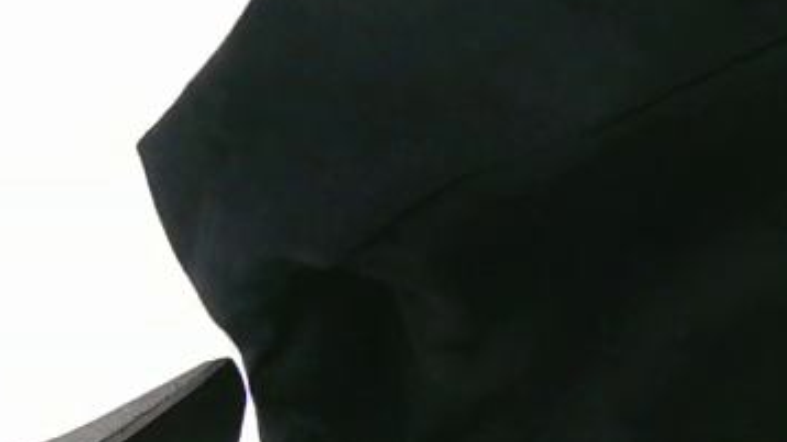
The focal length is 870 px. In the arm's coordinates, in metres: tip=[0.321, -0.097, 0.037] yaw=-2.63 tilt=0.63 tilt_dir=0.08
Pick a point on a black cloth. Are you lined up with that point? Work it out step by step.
Black cloth: at (689, 161)
Going straight down, the gripper lands at: (491, 374)
Gap right in the picture ≈ 0.030 m
Gap up in the picture ≈ 0.051 m
Picture right, in the arm's axes = (cos(yaw), sin(yaw)) = (cos(-2.63), sin(-2.63)) = (-0.872, -0.490)
Picture up, in the arm's axes = (-sin(yaw), cos(yaw)) = (0.490, -0.872)
Move = gap right × picture right + gap up × picture up = 0.030 × (-0.872, -0.490) + 0.051 × (0.490, -0.872) = (-0.001, -0.059) m
Goal = tip + move = (0.321, -0.097) + (-0.001, -0.059) = (0.320, -0.156) m
Distance to move = √((-0.001)² + (-0.059)²) = 0.059 m
Lined up (within 0.02 m)? 0.059 ≥ 0.02, so no
